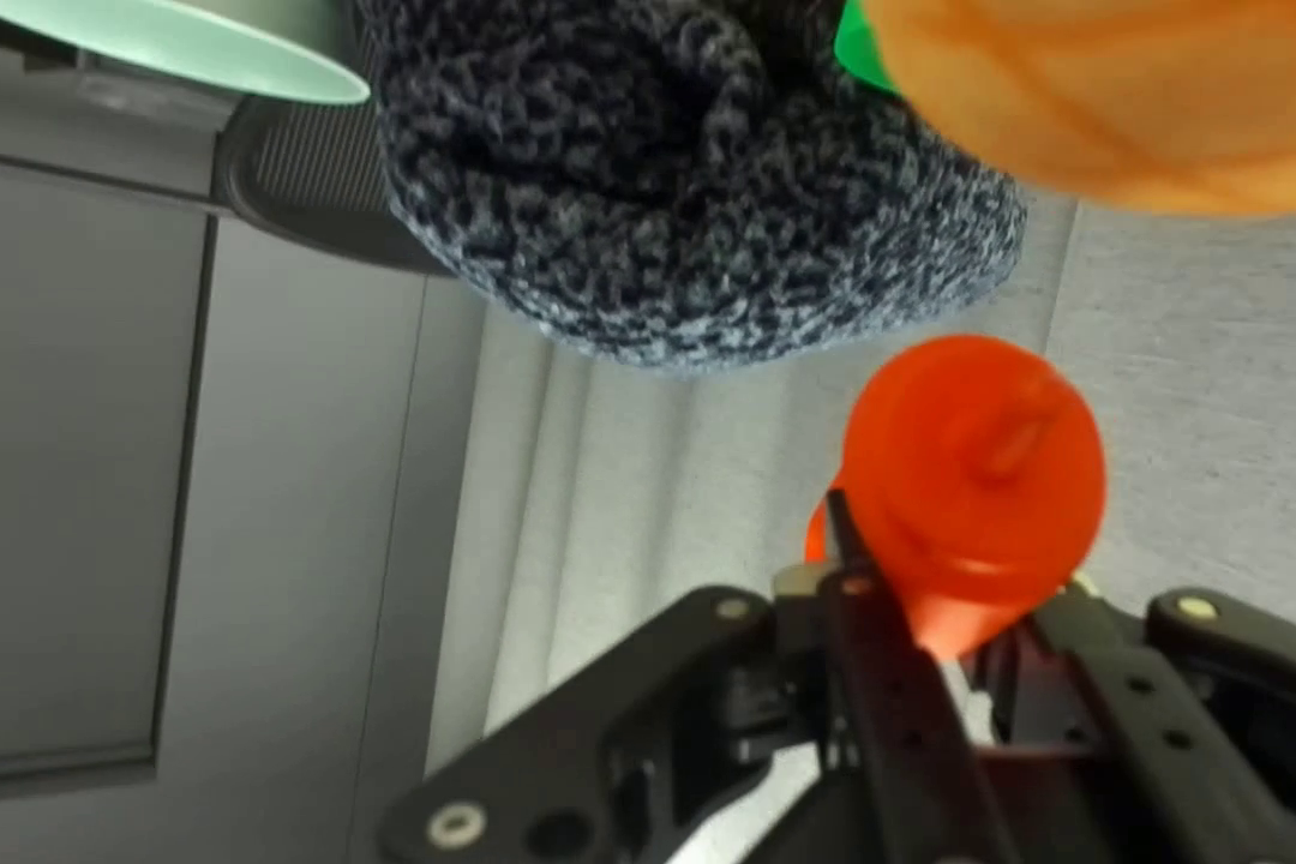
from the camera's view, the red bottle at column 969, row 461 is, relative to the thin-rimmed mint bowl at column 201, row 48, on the right.
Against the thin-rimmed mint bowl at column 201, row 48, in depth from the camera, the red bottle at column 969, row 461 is closer.
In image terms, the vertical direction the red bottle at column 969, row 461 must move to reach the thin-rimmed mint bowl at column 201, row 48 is up.
